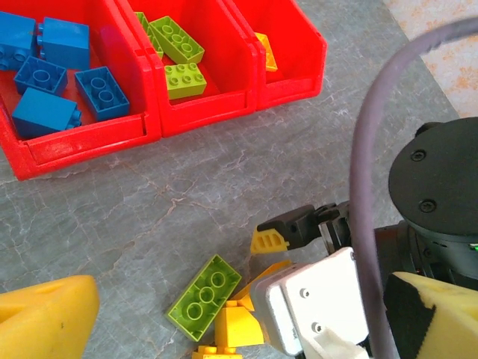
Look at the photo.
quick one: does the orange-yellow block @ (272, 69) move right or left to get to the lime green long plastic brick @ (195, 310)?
left
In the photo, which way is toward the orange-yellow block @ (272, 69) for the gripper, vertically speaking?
up
